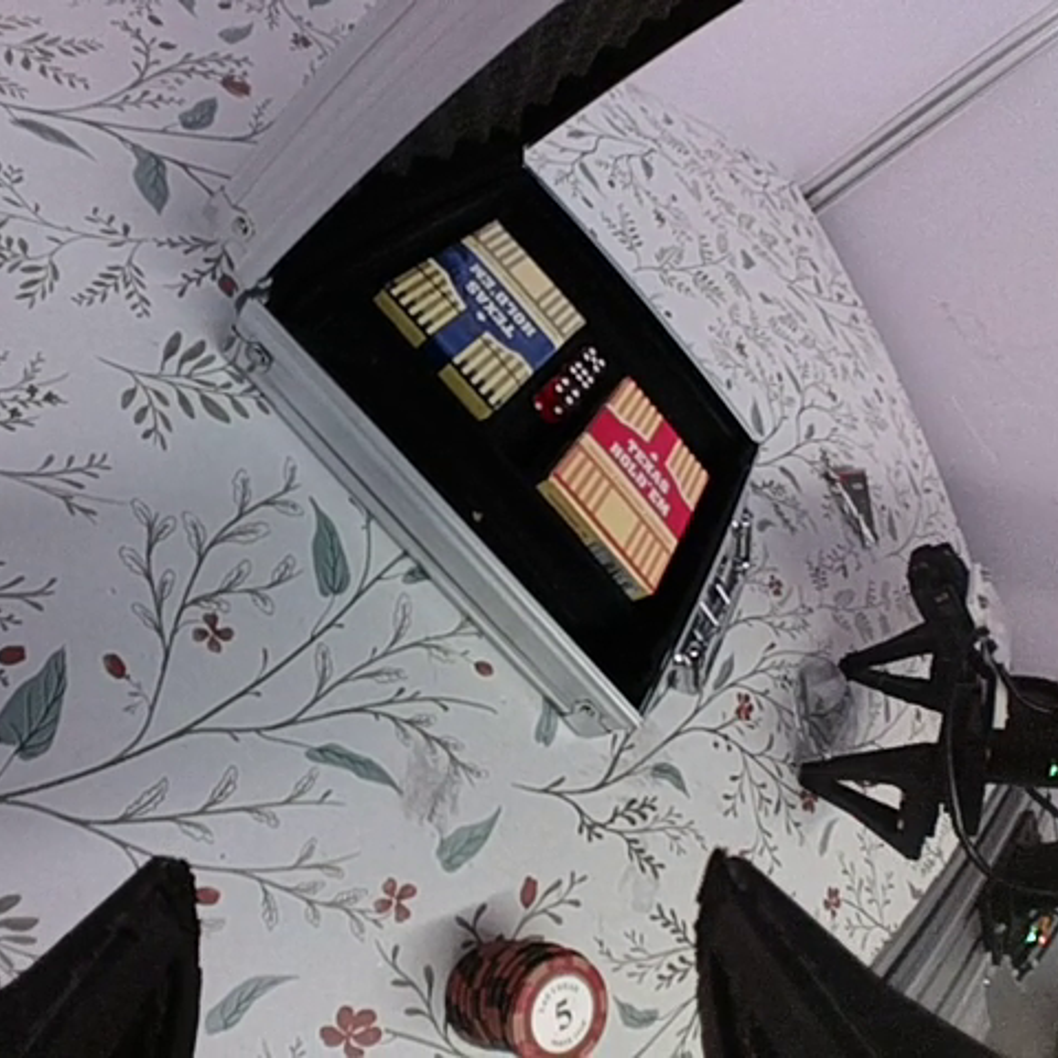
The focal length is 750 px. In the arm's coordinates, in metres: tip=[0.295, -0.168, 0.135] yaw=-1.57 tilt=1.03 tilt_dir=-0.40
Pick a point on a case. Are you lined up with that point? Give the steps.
Case: at (311, 287)
Where the gripper would land, going straight down: (197, 871)
Offset right in the picture ≈ 0.004 m
Offset up in the picture ≈ 0.187 m
Picture right, in the arm's axes = (cos(yaw), sin(yaw)) = (cos(-1.57), sin(-1.57)) = (0.001, -1.000)
Picture up, in the arm's axes = (-sin(yaw), cos(yaw)) = (1.000, 0.001)
Move = offset right · picture right + offset up · picture up = 0.004 · (0.001, -1.000) + 0.187 · (1.000, 0.001) = (0.187, -0.004) m
Target = tip + move = (0.295, -0.168) + (0.187, -0.004) = (0.482, -0.172) m
Length of the move = √(0.187² + (-0.004)²) = 0.187 m
Lined up (within 0.02 m)? 0.187 ≥ 0.02, so no
